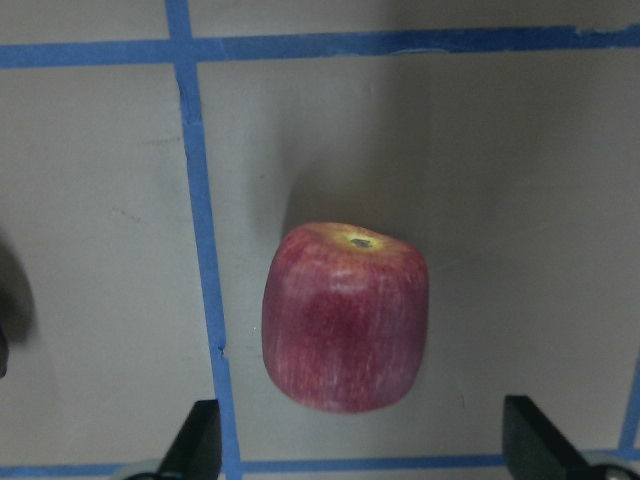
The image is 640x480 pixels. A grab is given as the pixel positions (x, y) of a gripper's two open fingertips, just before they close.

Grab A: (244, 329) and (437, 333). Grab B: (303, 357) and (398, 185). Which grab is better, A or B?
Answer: A

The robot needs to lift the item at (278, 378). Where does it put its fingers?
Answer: [[240, 299], [443, 325]]

